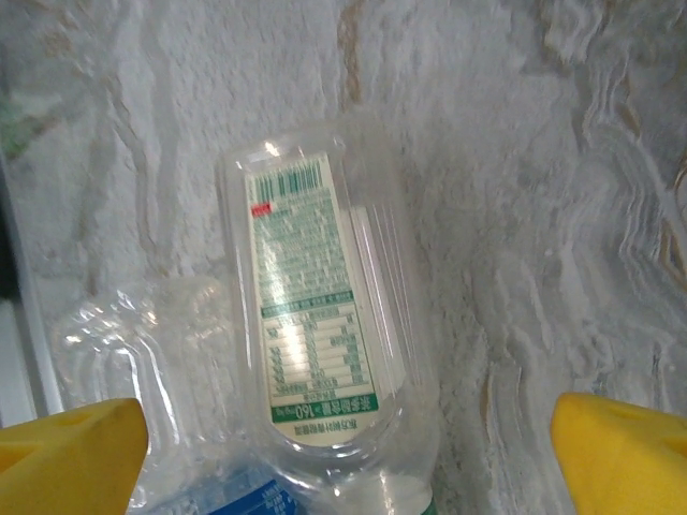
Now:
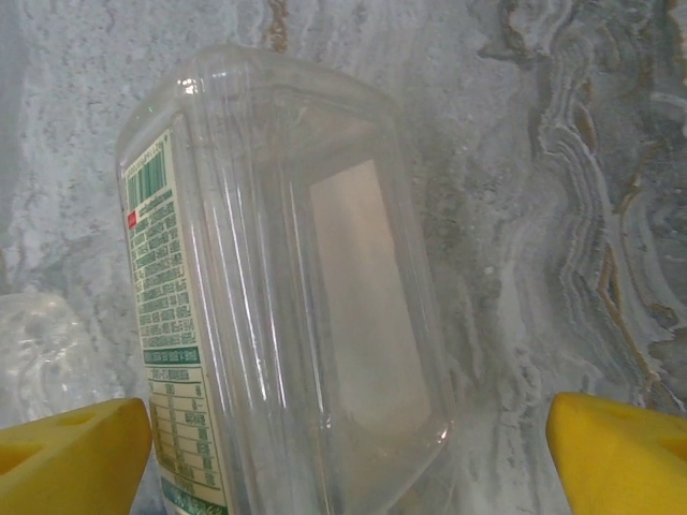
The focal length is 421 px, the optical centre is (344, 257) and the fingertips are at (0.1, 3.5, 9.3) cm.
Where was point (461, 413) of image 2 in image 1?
[535, 380]
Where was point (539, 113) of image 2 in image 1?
[581, 112]
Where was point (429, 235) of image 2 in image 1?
[491, 228]
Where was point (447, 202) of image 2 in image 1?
[503, 198]
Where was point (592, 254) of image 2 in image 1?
[649, 229]
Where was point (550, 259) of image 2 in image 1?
[607, 237]
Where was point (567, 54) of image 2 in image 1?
[602, 58]
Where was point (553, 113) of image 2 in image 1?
[594, 110]
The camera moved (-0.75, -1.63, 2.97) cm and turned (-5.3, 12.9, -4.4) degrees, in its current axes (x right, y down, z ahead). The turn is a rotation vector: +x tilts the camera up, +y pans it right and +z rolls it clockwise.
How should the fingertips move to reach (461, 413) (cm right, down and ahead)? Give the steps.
Same point in image 1: (535, 380)
Lens distortion: small
With the camera's turn undone = (535, 380) rotated by (5.3, -12.9, 4.4) degrees = (419, 341)
Parallax in y = 341 - 413 = -72 px
Pixels from centre = 341 - 257 = 84 px
Depth = (focal length * move down - pixels from centre * move ahead) / parallax = (421 * (-1.63) - 84 * 2.97) / (-72) = (-686.23 - 249.48) / (-72) = -935.71 / (-72) = 13.0 cm
Right of the camera = (x - centre x) * depth / focal length = (461 - 344) * 13.0 / 421 = 3.6 cm
Down from the camera = (y - centre y) * depth / focal length = (413 - 257) * 13.0 / 421 = 4.8 cm
From the fingertips = (right, down, depth) - fingertips = (3.6, 4.8, 13.0) - (0.1, 3.5, 9.3) = (3.5, 1.3, 3.7) cm
If I closed now, would that point be between the fingertips? no
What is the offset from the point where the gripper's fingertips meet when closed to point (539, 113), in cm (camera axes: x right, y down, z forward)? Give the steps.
Same point in image 1: (581, 112)
Lens distortion: small
With the camera's turn undone = (581, 112) rotated by (5.3, -12.9, 4.4) degrees = (485, 98)
Parallax in x = 485 - 539 = -54 px
Pixels from centre = 485 - 344 = 141 px
Depth = (focal length * move right - pixels from centre * move ahead) / parallax = (421 * (-0.75) - 141 * 2.97) / (-54) = (-315.75 - 418.77) / (-54) = -734.52 / (-54) = 13.6 cm
Right of the camera = (x - centre x) * depth / focal length = (539 - 344) * 13.6 / 421 = 6.3 cm
Down from the camera = (y - centre y) * depth / focal length = (113 - 257) * 13.6 / 421 = -4.7 cm
From the fingertips = (right, down, depth) - fingertips = (6.3, -4.7, 13.6) - (0.1, 3.5, 9.3) = (6.2, -8.2, 4.3) cm
If I closed now, would that point be between the fingertips? no
